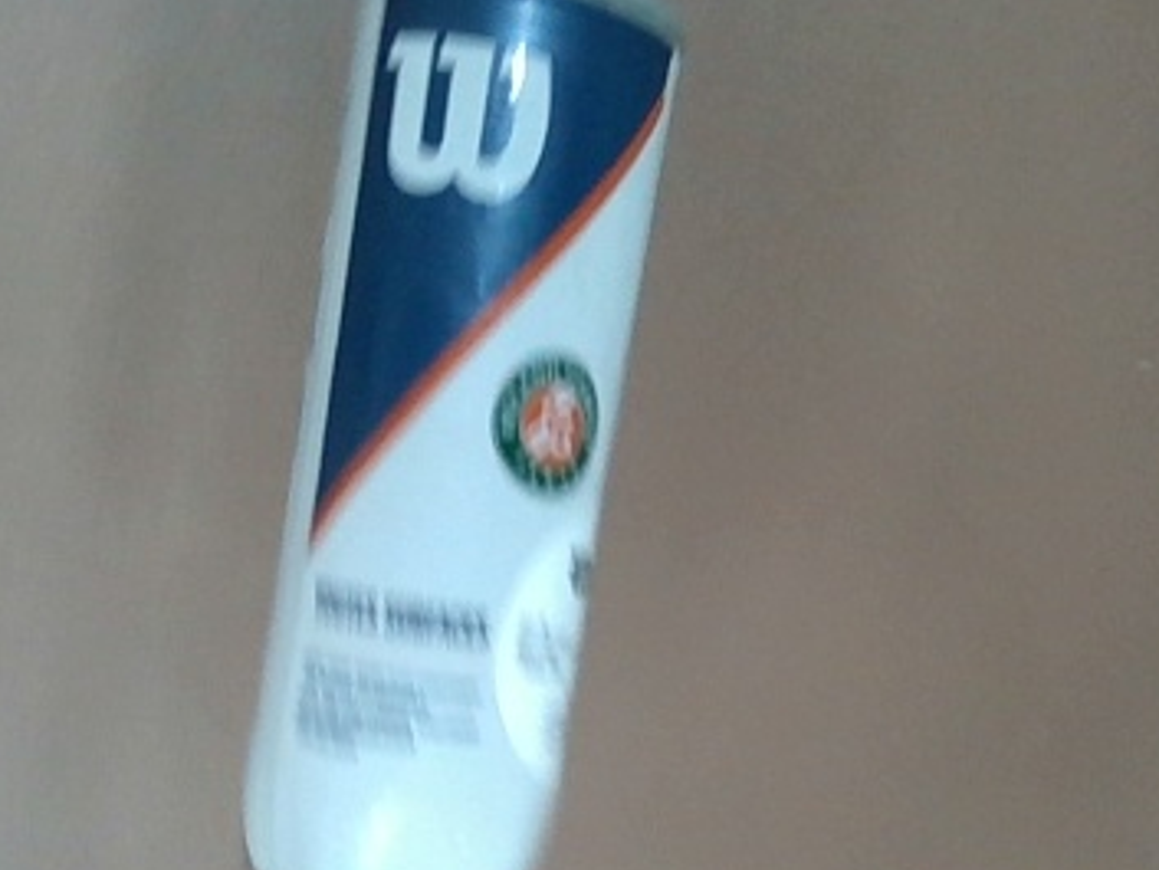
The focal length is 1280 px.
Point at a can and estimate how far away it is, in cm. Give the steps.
Pixel: (517, 67)
Edges: (305, 421), (607, 464)
Size in pixels = √((607 - 305)² + (464 - 421)²) = 305 px
Real size ≈ 6.8 cm
Depth = focal length · real size / size in pixels = 1280 · 6.8 / 305 = 28.5 cm
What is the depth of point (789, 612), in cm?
38.1
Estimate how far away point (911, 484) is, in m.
0.386
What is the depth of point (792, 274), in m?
0.365
